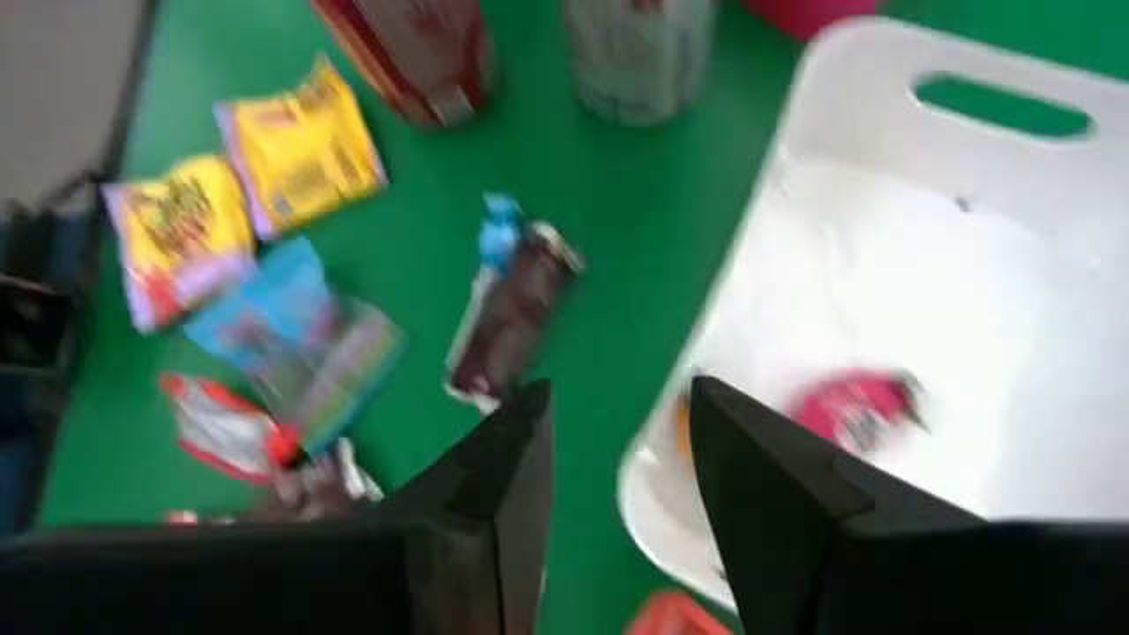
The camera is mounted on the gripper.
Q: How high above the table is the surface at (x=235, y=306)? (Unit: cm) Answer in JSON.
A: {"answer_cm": 2.0}
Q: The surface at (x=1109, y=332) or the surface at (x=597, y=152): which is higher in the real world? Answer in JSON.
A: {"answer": "surface at (x=1109, y=332)"}
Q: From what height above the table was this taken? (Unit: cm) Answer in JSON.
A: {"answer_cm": 26.3}
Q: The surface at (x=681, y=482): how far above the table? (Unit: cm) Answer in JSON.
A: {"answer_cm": 2.0}
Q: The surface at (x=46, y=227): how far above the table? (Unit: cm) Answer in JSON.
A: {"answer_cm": 2.4}
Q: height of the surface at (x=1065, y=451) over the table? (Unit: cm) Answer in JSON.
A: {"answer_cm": 2.5}
